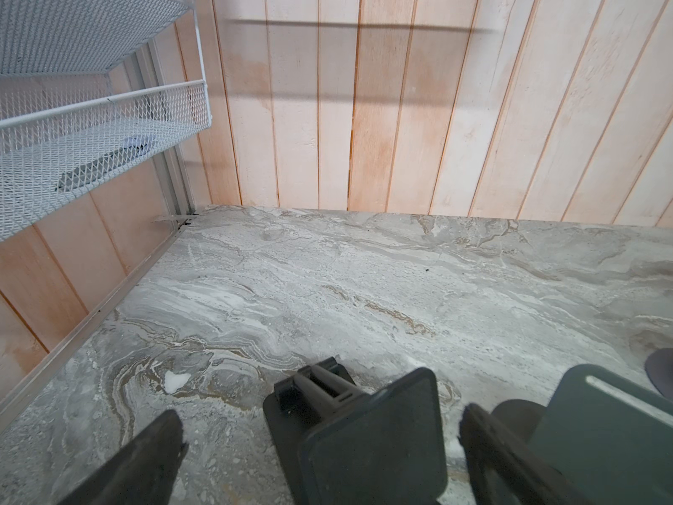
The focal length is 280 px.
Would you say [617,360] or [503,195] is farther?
[503,195]

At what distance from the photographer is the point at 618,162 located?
0.430m

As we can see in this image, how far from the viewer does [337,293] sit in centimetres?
30.4

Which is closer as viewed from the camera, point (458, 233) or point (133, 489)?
point (133, 489)

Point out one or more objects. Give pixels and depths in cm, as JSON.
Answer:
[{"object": "small black stand", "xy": [361, 436], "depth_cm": 11.0}]

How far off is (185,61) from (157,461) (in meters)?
0.443

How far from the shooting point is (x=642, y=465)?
0.409ft

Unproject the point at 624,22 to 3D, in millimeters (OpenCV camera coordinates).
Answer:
(333, -249, 353)

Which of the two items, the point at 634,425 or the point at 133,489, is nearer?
the point at 133,489

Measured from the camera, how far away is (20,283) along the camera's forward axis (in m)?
0.262

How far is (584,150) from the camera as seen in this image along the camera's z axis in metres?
0.423

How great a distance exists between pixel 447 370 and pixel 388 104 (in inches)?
12.81

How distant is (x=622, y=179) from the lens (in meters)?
0.441

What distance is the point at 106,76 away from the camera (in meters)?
0.322

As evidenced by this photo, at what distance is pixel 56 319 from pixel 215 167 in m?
0.271

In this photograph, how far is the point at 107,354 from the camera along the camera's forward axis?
0.762 feet

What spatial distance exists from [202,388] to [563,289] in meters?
0.374

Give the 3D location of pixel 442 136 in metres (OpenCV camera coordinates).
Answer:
(0.150, -0.155, 0.417)
